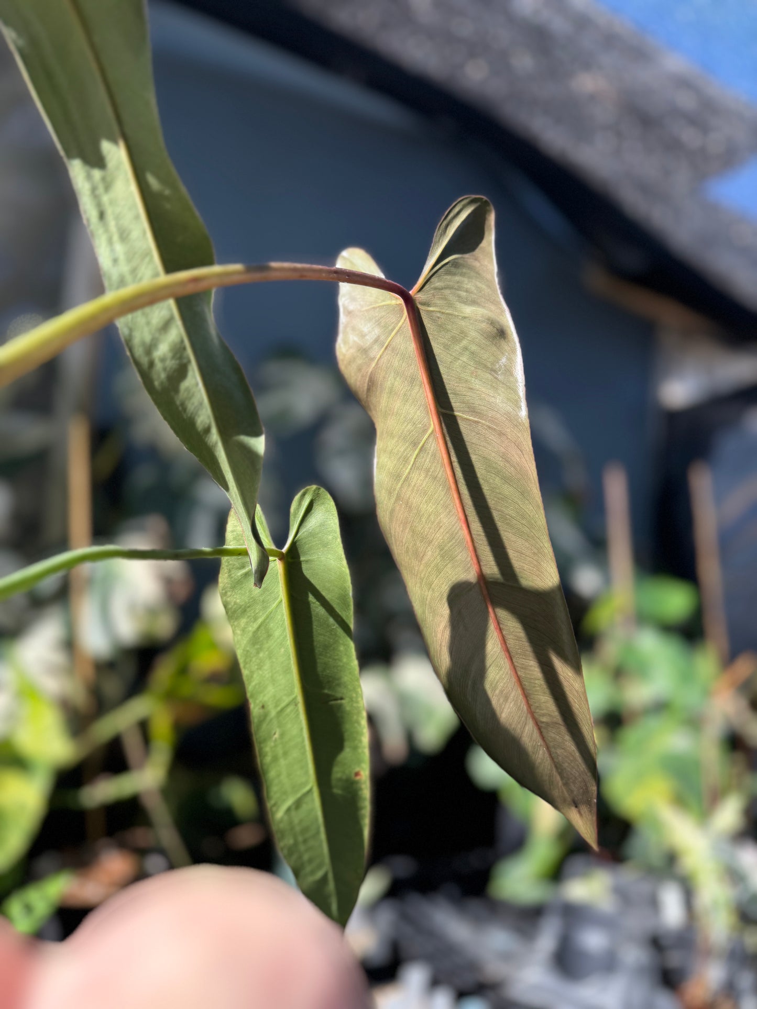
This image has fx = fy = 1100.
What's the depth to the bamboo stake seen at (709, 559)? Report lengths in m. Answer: 1.197 metres
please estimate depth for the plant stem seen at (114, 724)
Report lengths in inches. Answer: 33.1 inches
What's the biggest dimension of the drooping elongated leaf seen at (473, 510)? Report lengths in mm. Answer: 155 millimetres
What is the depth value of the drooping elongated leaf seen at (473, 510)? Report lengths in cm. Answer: 26.9 centimetres
